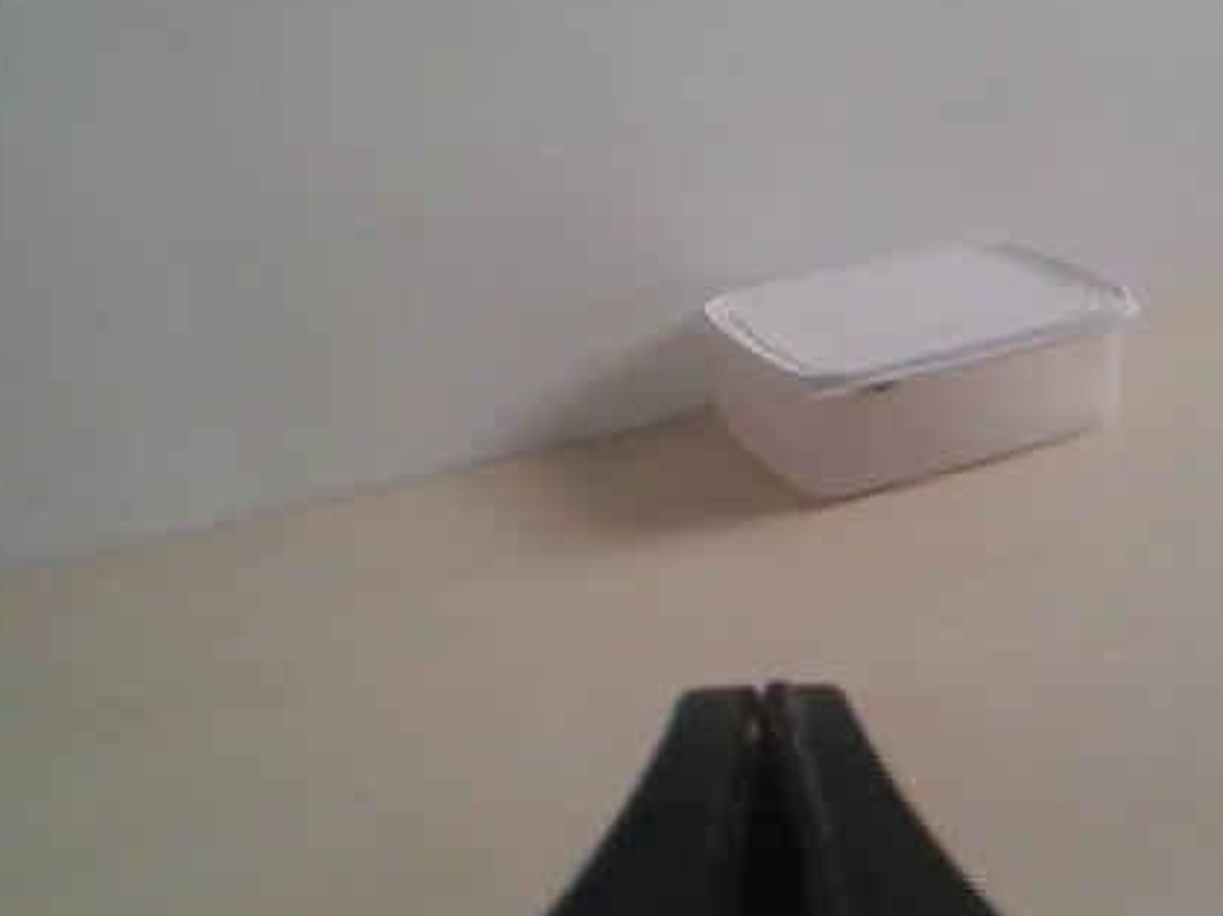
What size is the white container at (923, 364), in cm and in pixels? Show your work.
Physical span ≈ 19.6 cm
Opposite edges: (718, 409), (1130, 318)
Span in the image = √((1130 − 718)² + (409 − 318)²) = 422 px
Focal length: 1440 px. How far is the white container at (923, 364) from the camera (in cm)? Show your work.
Depth = focal length × physical span ÷ span in the image = 1440 × 19.6 ÷ 422 = 66.9 cm
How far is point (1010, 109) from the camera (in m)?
0.74
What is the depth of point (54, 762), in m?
0.51
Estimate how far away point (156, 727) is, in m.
0.52
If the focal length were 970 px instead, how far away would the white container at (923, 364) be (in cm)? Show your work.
Depth = focal length × physical span ÷ span in the image = 970 × 19.6 ÷ 422 = 45.1 cm
